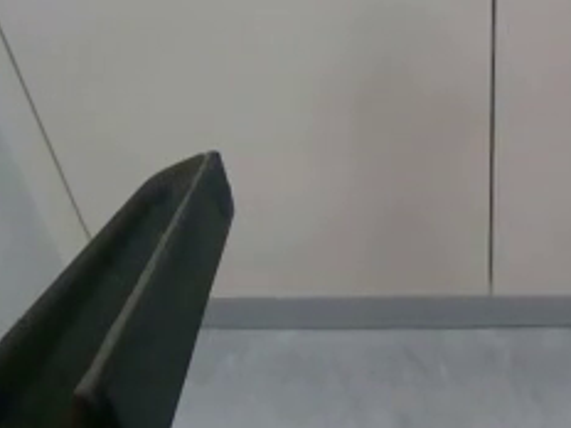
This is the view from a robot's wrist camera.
the spot at (294, 296) camera distance: 0.874 m
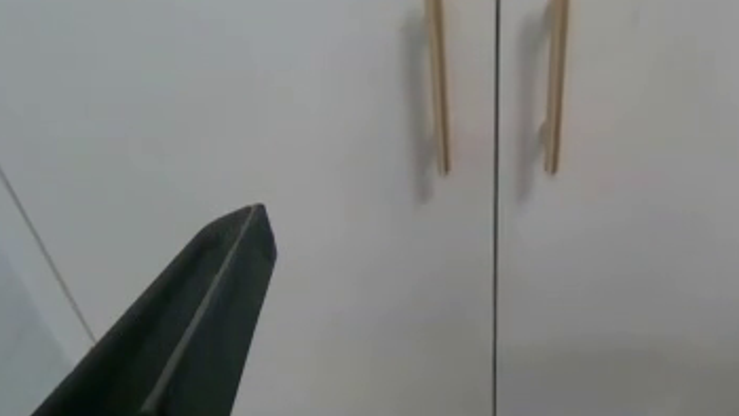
the cabinet doors at (509, 186) camera distance: 0.547 m
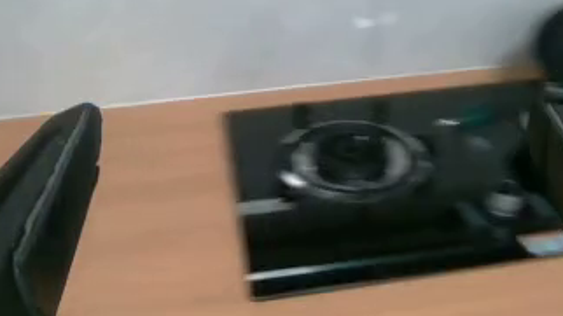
the spot at (457, 177) camera distance: 0.764 m
